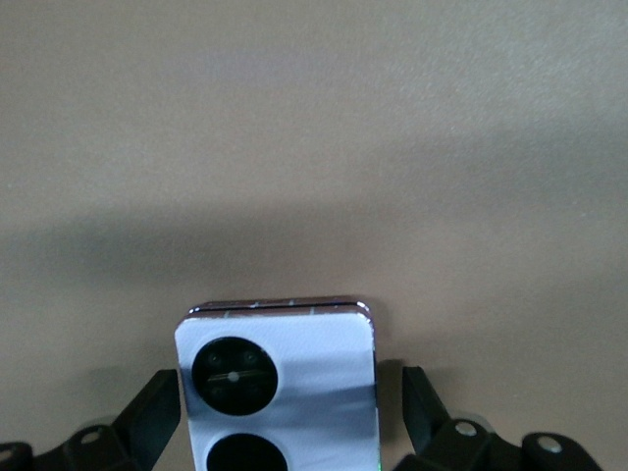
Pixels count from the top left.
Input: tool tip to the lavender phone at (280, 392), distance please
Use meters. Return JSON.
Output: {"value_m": 0.030}
